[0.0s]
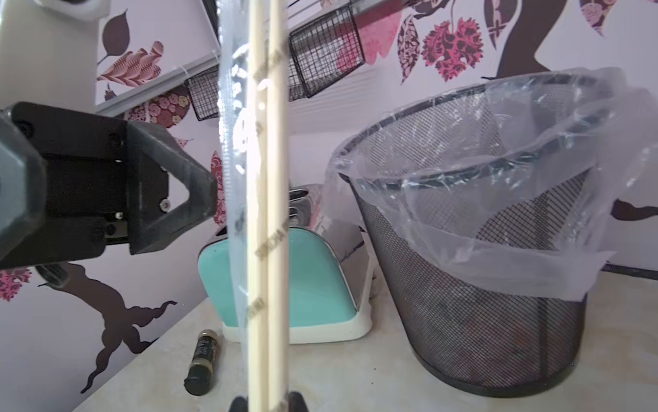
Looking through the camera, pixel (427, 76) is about 59.0 centimetres away.
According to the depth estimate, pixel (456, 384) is 40.9 centimetres from the camera.
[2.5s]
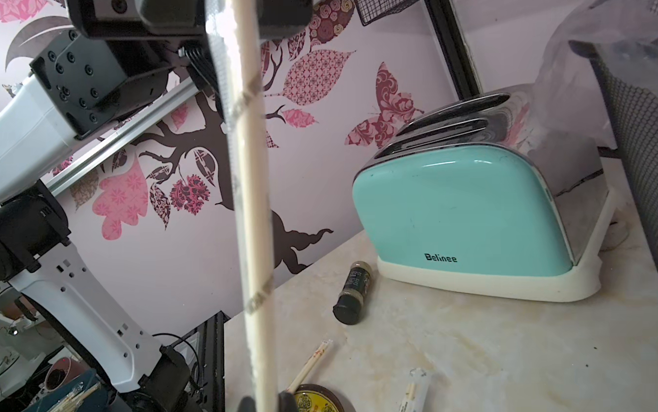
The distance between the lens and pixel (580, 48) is 24.5 centimetres.
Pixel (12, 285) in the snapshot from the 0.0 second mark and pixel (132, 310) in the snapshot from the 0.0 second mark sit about 22.9 centimetres from each other.
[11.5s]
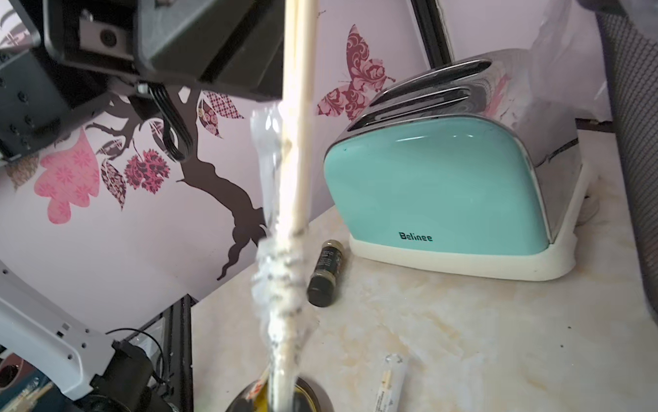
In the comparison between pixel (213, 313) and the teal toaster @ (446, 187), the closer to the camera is the teal toaster @ (446, 187).
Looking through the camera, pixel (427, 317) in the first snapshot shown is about 37.5 centimetres away.
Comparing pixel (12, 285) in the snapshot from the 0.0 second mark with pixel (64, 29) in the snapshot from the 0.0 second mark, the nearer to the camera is pixel (64, 29) in the snapshot from the 0.0 second mark.
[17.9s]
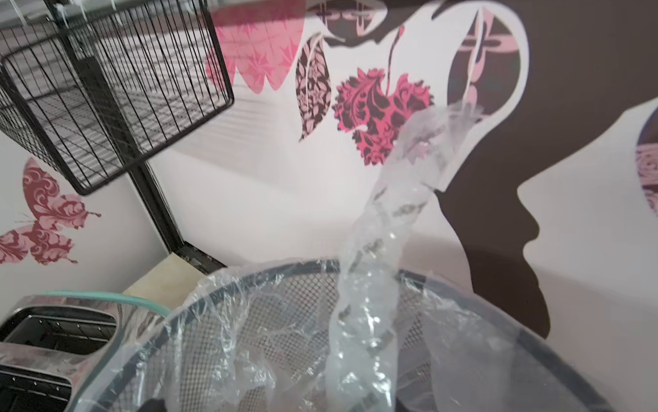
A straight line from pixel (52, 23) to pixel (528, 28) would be 55.5 centimetres long.
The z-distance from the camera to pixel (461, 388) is 18.5 centimetres.
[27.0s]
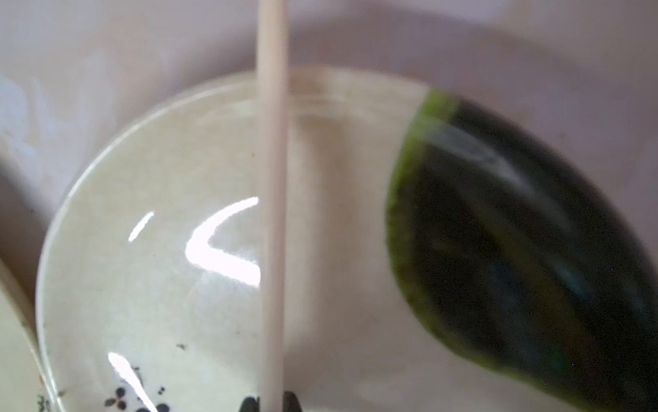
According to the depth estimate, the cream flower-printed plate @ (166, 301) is 9.3 centimetres from the camera.
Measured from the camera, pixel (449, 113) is 6.8 centimetres away.
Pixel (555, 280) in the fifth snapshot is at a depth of 7.6 centimetres.
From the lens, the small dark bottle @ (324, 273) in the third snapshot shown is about 51.3 centimetres away.
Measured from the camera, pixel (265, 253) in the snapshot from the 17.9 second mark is 49.5 centimetres away.
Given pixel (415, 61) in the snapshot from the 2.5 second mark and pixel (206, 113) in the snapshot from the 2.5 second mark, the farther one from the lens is pixel (415, 61) in the snapshot from the 2.5 second mark.
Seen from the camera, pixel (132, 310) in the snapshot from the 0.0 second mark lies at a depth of 67.0 centimetres.
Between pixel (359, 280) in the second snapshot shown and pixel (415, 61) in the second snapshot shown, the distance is 48.0 centimetres.
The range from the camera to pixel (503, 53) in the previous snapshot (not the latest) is 21.9 centimetres.
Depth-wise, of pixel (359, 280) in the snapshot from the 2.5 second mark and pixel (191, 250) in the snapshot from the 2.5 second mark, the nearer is pixel (359, 280) in the snapshot from the 2.5 second mark.
